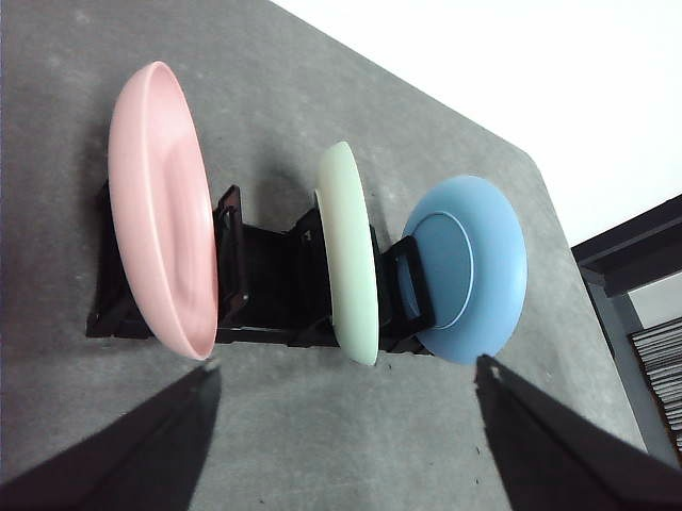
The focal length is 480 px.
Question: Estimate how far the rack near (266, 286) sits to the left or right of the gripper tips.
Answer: Left: 0.080 meters.

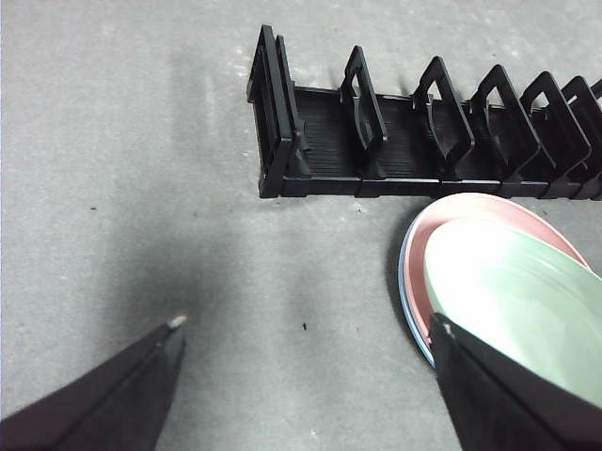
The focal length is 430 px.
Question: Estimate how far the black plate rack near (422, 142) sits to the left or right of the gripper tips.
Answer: Right: 0.117 meters.

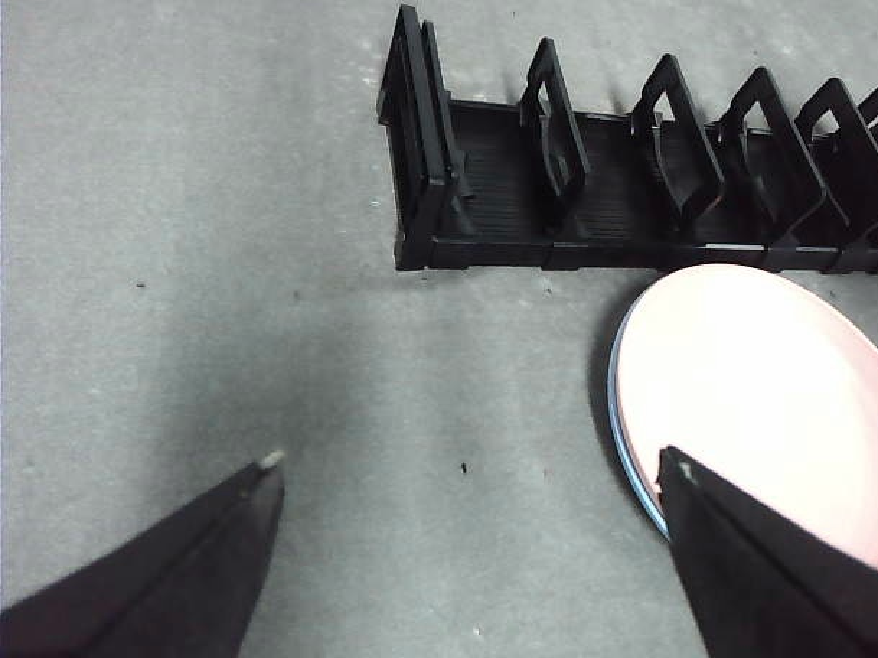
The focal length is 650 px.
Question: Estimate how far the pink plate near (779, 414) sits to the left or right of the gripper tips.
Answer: Right: 0.182 meters.

